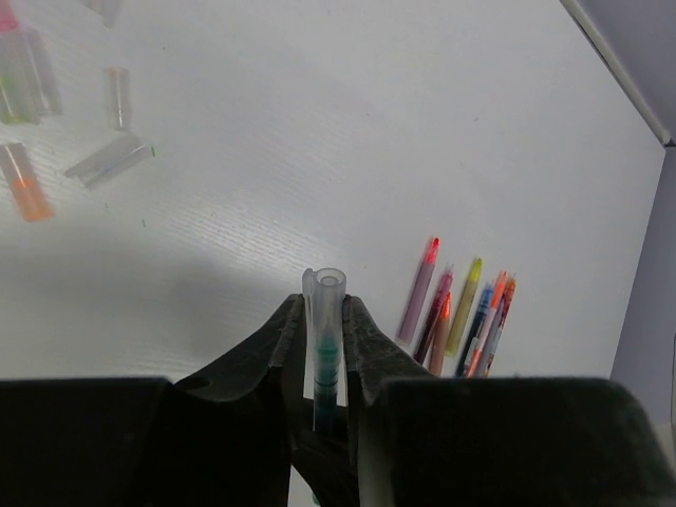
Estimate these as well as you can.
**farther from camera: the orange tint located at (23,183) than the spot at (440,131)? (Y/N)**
N

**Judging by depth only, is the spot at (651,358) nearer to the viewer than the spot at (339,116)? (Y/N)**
N

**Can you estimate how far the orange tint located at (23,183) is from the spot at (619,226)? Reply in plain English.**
roughly 0.699 meters

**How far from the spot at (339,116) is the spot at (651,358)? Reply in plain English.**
The distance is about 0.639 meters.

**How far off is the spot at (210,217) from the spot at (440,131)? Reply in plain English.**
Just about 0.229 meters.

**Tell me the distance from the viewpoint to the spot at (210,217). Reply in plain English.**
It's 0.271 meters away.

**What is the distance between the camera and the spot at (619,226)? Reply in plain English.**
Estimated at 0.606 meters.

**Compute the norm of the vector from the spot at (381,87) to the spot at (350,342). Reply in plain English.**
Roughly 0.291 meters.

